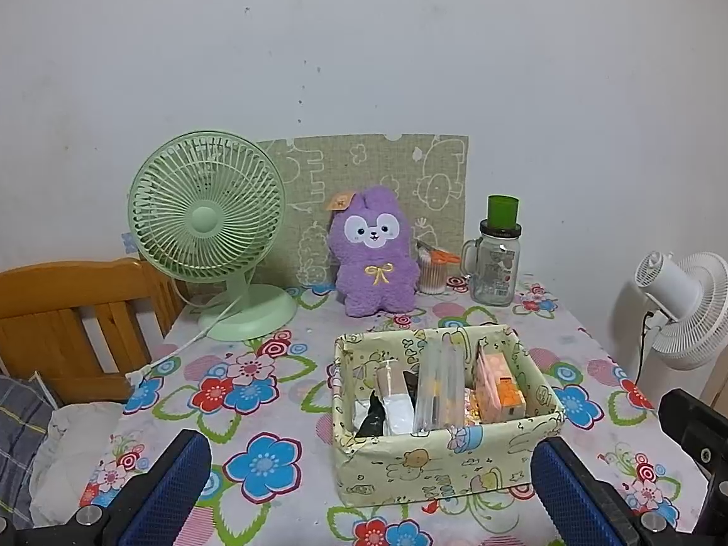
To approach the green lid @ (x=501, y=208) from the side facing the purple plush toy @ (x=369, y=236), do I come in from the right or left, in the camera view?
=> Left
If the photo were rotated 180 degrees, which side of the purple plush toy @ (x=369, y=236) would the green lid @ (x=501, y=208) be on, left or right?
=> Left
